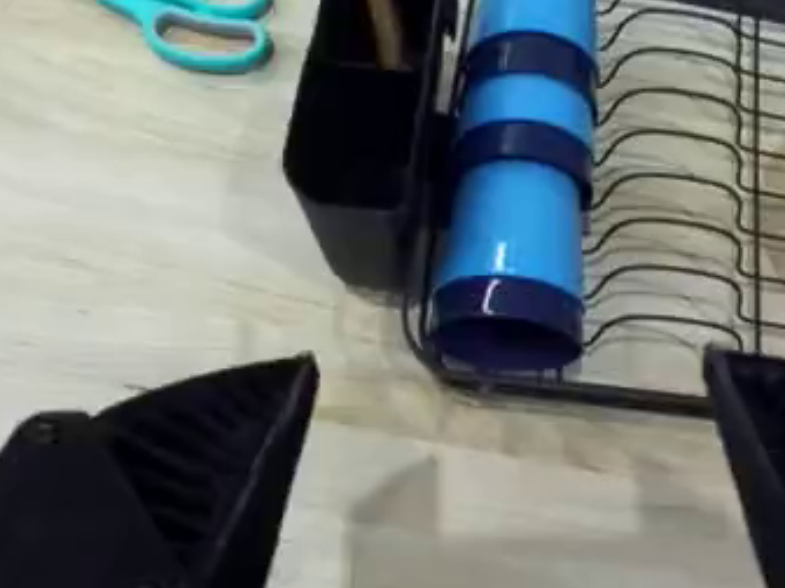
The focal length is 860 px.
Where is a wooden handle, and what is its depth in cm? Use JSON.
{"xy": [391, 43], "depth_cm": 41.8}
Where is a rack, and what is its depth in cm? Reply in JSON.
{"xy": [713, 271], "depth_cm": 49.9}
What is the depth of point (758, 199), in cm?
51.8
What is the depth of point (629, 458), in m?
0.454
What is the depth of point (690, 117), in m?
0.533
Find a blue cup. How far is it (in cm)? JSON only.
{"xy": [505, 295], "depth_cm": 37.8}
